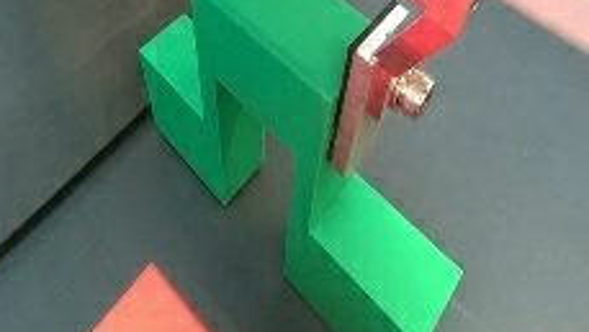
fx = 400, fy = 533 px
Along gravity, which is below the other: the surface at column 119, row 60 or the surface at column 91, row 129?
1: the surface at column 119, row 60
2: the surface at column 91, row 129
2
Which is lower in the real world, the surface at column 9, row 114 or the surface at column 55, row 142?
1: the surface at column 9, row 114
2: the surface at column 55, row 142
2
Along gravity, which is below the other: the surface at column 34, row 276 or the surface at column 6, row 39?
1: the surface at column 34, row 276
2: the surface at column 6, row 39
1
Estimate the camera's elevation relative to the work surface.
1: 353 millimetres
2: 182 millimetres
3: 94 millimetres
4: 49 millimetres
2
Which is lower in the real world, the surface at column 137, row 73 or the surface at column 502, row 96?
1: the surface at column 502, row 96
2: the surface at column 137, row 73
1
